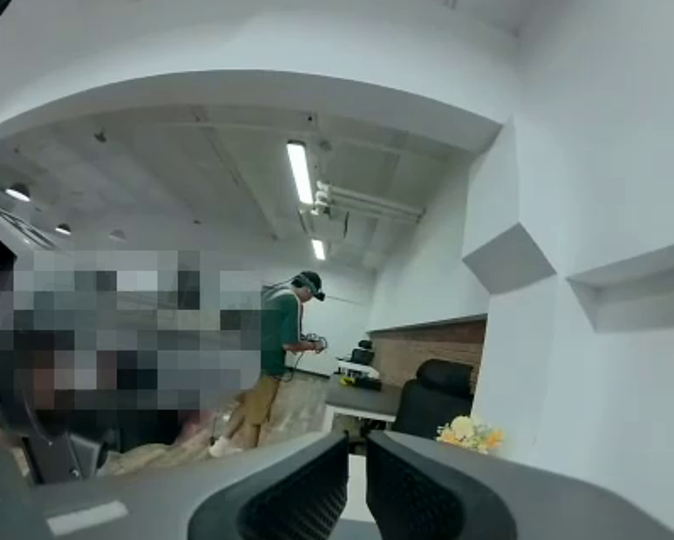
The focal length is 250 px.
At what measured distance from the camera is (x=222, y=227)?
246.54 inches

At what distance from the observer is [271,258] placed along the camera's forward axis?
20.392ft

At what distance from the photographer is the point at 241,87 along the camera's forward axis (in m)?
1.08

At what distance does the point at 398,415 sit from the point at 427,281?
1257 millimetres

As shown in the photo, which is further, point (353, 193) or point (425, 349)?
point (353, 193)

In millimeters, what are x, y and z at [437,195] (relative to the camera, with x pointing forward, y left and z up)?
(2519, -1023, 789)

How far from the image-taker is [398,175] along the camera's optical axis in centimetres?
294.7

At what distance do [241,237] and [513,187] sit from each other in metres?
6.30

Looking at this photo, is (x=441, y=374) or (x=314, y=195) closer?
(x=441, y=374)

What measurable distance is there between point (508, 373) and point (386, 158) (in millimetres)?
2846

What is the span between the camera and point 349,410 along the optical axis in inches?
58.73

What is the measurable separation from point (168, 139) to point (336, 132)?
2675 millimetres

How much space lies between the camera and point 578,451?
18.57 inches

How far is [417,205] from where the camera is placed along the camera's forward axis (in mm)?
3352

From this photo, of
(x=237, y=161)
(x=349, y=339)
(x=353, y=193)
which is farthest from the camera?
(x=349, y=339)

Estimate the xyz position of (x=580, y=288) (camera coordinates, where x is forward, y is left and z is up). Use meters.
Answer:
(0.624, -0.777, -0.032)

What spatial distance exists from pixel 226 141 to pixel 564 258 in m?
4.03

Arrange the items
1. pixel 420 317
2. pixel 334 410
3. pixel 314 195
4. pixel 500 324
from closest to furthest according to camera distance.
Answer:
pixel 500 324 → pixel 334 410 → pixel 420 317 → pixel 314 195

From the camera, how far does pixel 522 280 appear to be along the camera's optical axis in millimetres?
809

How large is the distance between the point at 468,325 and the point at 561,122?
1.25m

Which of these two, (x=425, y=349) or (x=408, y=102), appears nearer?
(x=408, y=102)

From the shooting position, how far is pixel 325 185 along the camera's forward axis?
9.847ft

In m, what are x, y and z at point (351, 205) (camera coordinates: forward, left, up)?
(3.249, -0.177, 0.821)
